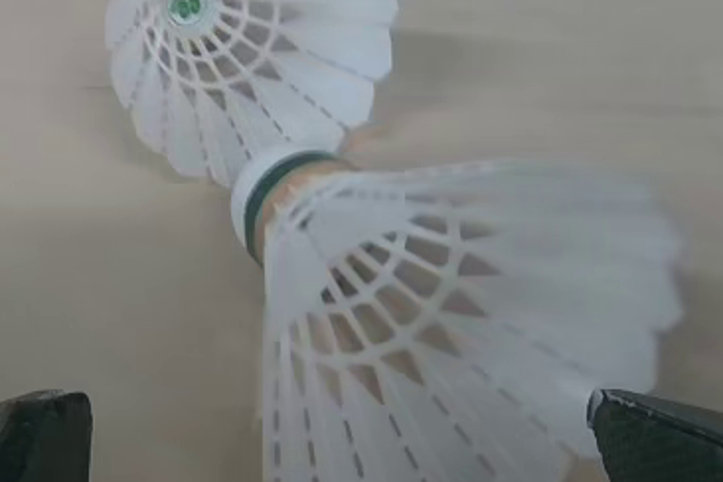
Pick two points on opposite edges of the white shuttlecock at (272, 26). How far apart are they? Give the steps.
Physical size ~ 6.3 cm
Edge pixels: (107, 26), (390, 26)
Size in pixels = 390 - 107 = 283 px
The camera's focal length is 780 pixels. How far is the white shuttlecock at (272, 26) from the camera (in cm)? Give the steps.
Distance = focal length * physical size / size in pixels = 780 * 6.3 / 283 = 17.4 cm
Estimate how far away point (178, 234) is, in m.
0.16
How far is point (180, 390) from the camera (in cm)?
13.2
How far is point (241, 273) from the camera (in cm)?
15.0
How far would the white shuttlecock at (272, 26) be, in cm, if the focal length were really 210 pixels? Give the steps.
Distance = focal length * physical size / size in pixels = 210 * 6.3 / 283 = 4.7 cm
